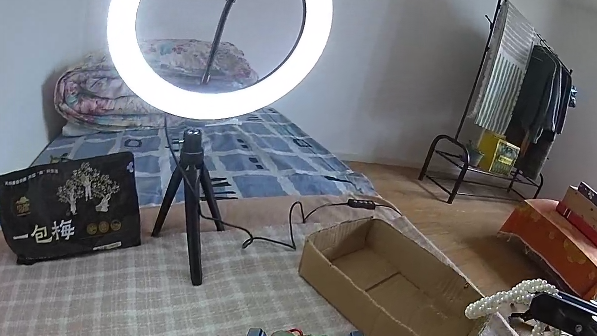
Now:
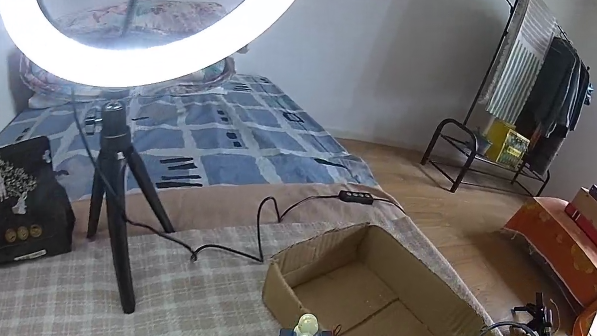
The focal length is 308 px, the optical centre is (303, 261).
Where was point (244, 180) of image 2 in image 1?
[270, 194]
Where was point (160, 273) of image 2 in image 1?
[219, 257]
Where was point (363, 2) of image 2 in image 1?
[355, 32]
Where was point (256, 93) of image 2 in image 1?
[266, 122]
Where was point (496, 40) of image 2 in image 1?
[479, 56]
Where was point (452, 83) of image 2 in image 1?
[443, 101]
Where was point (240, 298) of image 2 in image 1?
[282, 272]
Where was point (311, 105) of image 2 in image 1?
[316, 131]
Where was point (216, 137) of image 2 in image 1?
[241, 161]
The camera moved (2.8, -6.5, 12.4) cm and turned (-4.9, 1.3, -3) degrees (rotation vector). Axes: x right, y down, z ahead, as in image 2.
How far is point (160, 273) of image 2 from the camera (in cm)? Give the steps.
Match in image 1: (219, 257)
Lens distortion: too large to triangulate
Depth by eye ~ 32.2 cm
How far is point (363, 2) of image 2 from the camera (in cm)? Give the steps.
Match in image 1: (355, 32)
Lens distortion: too large to triangulate
Depth by eye ~ 113.0 cm
